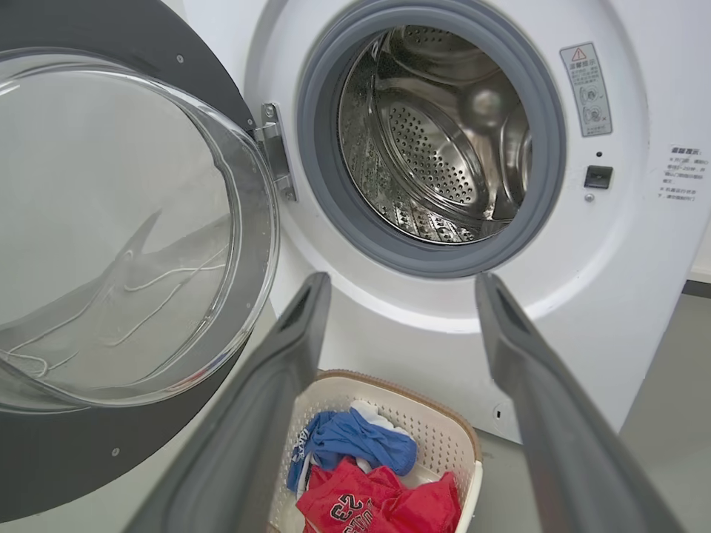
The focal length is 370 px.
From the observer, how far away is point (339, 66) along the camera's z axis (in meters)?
0.447

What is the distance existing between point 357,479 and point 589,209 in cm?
45.4

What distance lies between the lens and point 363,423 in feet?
1.897

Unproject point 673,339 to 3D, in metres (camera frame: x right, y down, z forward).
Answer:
(0.700, 0.162, 0.729)

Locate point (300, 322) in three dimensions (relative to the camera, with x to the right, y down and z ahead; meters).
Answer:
(-0.014, 0.014, 0.093)

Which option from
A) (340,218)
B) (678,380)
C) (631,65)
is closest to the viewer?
(631,65)

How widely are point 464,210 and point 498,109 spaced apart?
0.231 m

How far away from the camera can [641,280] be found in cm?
34.4

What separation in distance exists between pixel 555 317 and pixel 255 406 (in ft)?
1.418

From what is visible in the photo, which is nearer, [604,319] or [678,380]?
[604,319]

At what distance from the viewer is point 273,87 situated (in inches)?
19.46

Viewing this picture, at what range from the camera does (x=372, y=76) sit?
78.1 cm

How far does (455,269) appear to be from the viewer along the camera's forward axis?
0.482 meters

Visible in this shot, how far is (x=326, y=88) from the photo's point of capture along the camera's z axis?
0.467 m

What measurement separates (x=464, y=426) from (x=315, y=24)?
53.9cm

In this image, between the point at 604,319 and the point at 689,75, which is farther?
the point at 604,319

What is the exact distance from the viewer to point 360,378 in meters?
0.594

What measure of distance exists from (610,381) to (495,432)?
23.1 centimetres

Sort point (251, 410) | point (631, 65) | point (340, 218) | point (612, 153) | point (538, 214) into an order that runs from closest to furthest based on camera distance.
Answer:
point (251, 410), point (631, 65), point (612, 153), point (538, 214), point (340, 218)

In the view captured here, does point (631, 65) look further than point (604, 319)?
No

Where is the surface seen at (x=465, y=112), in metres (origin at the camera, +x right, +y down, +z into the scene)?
(0.224, -0.319, 0.732)

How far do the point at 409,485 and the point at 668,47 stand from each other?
0.606m

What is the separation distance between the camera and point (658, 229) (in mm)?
312
